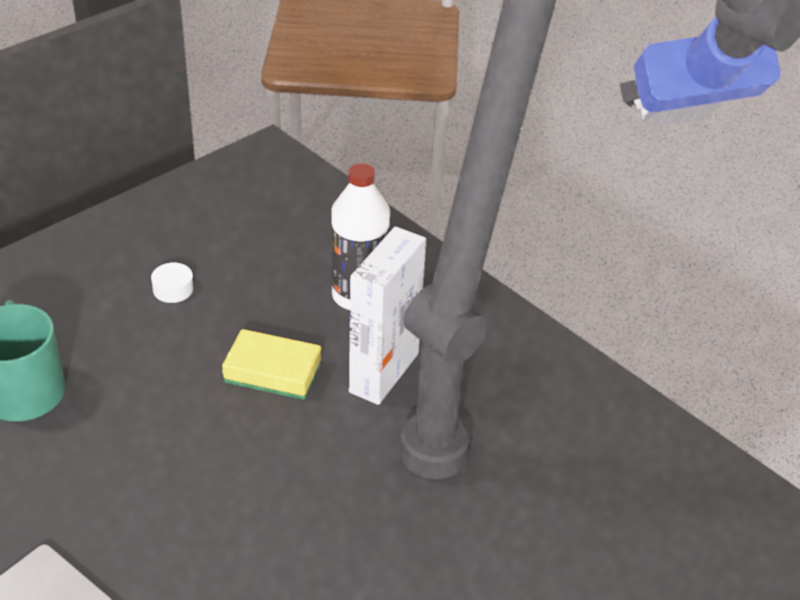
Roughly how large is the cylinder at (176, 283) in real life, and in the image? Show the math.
Real span ≈ 4.6 cm
Endpoints: (153, 283), (191, 283)
Span in pixels = 191 - 153 = 38 px
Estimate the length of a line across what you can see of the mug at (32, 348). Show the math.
Real span ≈ 12.3 cm
Endpoints: (32, 306), (32, 418)
Span in pixels = 418 - 306 = 112 px
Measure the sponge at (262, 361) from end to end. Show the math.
Real span ≈ 10.1 cm
Endpoints: (229, 354), (315, 373)
Span in pixels = √((315 - 229)² + (373 - 354)²) = 88 px
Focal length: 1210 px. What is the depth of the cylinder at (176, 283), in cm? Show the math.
Depth = focal length · real span / span in pixels = 1210 · 4.6 / 38 = 146.5 cm
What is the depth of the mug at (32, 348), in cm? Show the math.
Depth = focal length · real span / span in pixels = 1210 · 12.3 / 112 = 132.9 cm
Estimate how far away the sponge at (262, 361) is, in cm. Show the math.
Depth = focal length · real span / span in pixels = 1210 · 10.1 / 88 = 138.9 cm
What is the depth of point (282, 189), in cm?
165.7
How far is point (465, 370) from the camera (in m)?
1.41
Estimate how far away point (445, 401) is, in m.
1.23
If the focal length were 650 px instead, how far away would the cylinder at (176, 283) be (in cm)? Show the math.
Depth = focal length · real span / span in pixels = 650 · 4.6 / 38 = 78.7 cm
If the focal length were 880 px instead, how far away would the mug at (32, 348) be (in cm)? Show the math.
Depth = focal length · real span / span in pixels = 880 · 12.3 / 112 = 96.6 cm
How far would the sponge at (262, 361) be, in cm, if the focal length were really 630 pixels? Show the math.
Depth = focal length · real span / span in pixels = 630 · 10.1 / 88 = 72.3 cm
